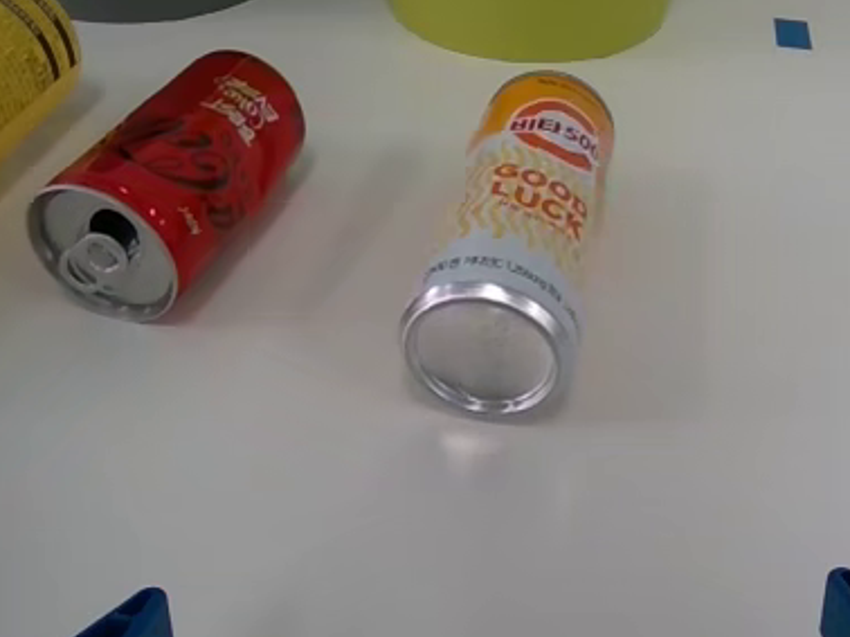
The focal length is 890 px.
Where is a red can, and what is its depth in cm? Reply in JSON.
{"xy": [167, 187], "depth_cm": 27.8}
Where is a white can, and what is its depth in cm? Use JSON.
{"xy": [509, 268], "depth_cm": 24.4}
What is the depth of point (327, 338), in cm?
29.7
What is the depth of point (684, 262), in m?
0.34
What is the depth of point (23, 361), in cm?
28.4
